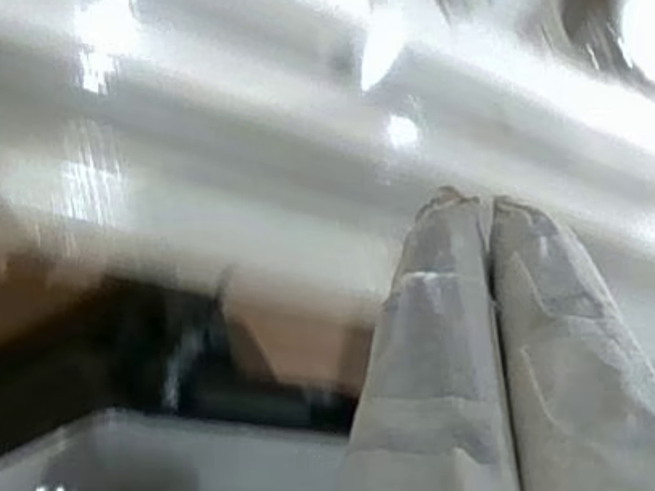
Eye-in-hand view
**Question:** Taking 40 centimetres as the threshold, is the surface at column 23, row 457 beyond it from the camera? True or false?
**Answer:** True

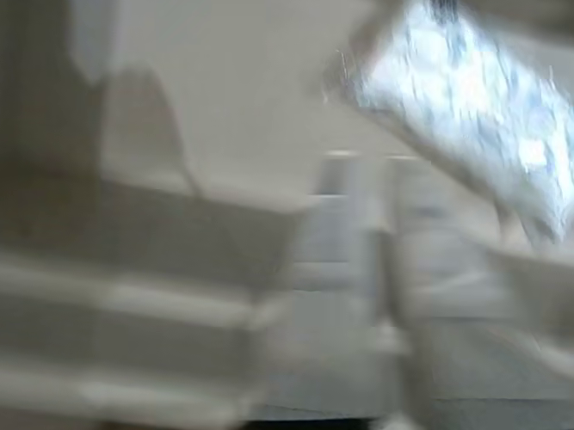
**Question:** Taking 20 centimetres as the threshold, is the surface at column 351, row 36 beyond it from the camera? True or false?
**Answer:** True

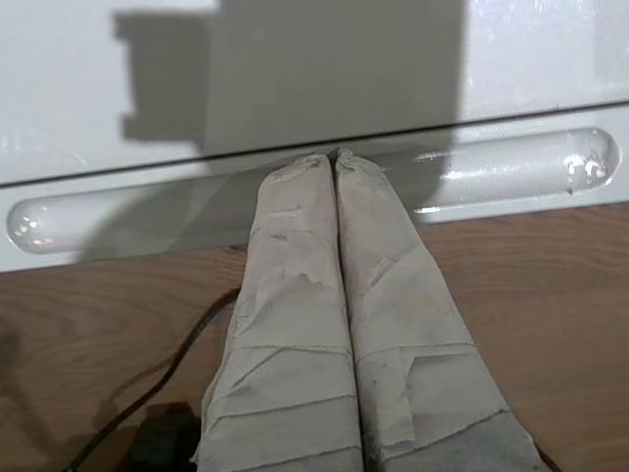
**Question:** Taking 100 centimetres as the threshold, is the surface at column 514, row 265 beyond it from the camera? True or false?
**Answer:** False

